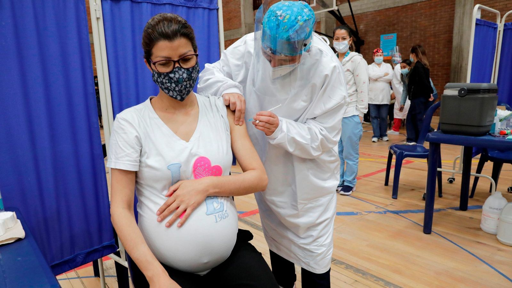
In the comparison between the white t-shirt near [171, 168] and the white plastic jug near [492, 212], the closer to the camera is the white t-shirt.
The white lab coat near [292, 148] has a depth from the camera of one hundred sixty-four centimetres.
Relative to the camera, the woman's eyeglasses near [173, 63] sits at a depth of one hundred forty-nine centimetres.
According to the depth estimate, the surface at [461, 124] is two hundred fifty-three centimetres from the camera.
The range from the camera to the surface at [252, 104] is one hundred seventy-six centimetres.
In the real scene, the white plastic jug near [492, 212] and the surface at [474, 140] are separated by fifty-five centimetres, point to point.
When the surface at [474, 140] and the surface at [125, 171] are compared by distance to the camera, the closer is the surface at [125, 171].
